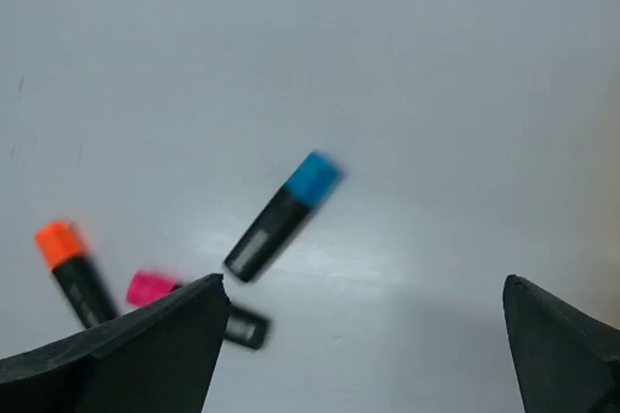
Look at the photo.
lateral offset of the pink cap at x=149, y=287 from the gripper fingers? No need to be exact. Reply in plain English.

Something like 17 centimeters left.

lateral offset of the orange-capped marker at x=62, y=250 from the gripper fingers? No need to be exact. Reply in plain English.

Something like 24 centimeters left.

